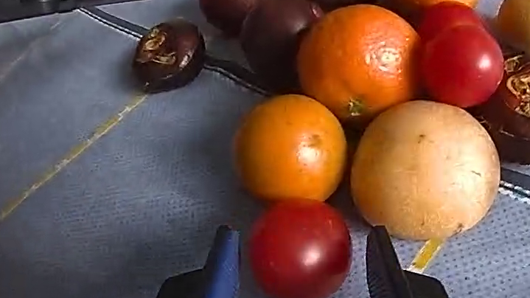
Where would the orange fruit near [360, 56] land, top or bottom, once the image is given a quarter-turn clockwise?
Bottom
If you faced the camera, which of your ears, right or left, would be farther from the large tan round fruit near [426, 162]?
Right
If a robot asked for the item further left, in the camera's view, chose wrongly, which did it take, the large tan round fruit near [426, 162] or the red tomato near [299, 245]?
The large tan round fruit
